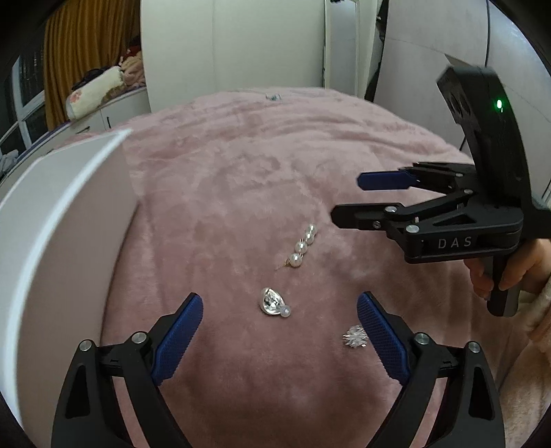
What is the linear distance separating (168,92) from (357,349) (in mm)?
1279

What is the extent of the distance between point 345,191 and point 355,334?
7.02 inches

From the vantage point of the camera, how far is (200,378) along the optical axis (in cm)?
11.8

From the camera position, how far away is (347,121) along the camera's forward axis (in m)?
0.426

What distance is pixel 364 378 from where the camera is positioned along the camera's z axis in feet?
0.417

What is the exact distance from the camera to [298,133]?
0.369m

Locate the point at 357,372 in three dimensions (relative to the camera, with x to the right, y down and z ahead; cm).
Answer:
(6.1, 10.3, 13.1)

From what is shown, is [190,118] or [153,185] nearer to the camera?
[153,185]

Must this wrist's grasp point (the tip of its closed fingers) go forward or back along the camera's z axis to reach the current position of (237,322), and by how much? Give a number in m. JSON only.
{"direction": "forward", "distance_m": 0.020}

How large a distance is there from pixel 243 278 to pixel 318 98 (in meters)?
0.620

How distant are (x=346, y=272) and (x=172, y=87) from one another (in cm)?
122.1

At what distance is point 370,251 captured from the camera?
0.203 metres

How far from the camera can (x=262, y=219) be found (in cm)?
21.8

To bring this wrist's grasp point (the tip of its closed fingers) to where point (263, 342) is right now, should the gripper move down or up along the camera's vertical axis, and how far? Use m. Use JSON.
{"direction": "down", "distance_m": 0.042}

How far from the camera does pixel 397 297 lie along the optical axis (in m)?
0.172

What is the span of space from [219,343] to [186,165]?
0.253 metres

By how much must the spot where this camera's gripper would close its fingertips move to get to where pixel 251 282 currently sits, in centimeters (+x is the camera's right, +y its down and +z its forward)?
(-2.2, 0.2, 4.2)

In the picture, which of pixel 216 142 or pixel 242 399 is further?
pixel 216 142

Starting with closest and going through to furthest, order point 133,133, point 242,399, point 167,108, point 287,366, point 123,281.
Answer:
point 242,399 < point 287,366 < point 123,281 < point 133,133 < point 167,108

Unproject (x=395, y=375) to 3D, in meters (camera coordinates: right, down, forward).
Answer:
(0.047, 0.055, 0.062)

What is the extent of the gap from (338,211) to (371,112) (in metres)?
0.529

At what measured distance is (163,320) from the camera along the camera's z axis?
0.084 metres

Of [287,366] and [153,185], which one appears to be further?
[153,185]

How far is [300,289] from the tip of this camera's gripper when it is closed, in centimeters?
4.8

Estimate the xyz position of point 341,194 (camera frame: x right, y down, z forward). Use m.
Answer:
(0.080, -0.055, 0.255)

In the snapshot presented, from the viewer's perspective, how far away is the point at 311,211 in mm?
233

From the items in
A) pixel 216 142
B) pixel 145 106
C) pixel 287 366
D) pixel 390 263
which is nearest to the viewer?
pixel 287 366
